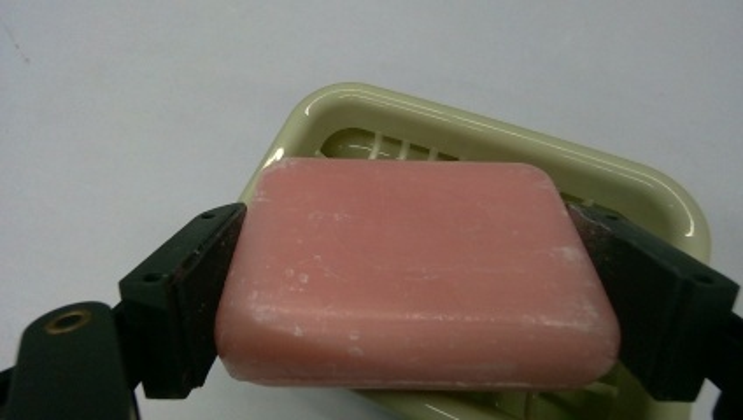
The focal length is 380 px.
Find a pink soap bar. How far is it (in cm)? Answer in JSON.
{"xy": [414, 282], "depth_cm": 6.8}
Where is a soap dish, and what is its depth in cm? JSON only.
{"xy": [356, 121], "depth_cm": 12.9}
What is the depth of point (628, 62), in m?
0.158
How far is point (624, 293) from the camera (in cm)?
7.3
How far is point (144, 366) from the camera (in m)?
0.066
